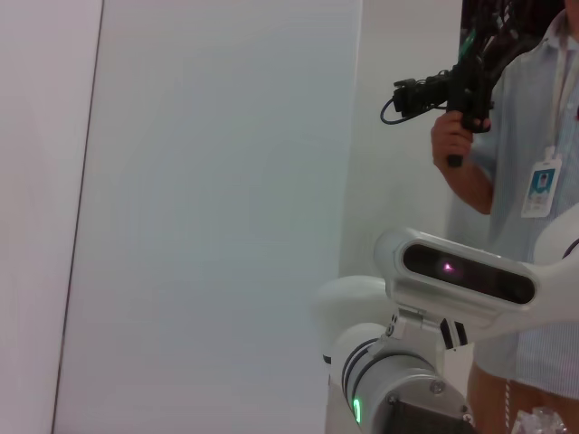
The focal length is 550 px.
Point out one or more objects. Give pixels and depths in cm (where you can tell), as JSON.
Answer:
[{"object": "clear glasses", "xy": [543, 420]}, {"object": "person", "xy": [508, 158], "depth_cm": 115.7}]

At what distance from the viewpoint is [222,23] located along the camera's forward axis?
808mm

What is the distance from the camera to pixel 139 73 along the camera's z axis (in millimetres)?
804

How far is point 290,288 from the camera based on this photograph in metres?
0.780

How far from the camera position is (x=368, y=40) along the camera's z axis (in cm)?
183.1

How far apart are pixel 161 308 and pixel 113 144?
9.70 inches

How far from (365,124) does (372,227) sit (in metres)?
0.342

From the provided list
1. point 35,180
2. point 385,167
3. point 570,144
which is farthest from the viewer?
point 385,167

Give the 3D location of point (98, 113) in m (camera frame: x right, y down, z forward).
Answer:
(-0.267, -0.153, 0.801)

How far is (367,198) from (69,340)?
1.200m

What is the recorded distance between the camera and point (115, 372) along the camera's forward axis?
2.536 ft

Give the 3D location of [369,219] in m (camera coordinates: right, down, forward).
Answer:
(0.281, -0.001, 1.799)

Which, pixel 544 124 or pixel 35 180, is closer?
pixel 35 180

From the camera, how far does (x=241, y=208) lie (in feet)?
2.584

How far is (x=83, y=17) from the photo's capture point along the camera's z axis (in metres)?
0.768

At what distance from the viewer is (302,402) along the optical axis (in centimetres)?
77.0

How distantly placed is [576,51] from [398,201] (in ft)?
2.715

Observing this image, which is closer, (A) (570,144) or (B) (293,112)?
(B) (293,112)
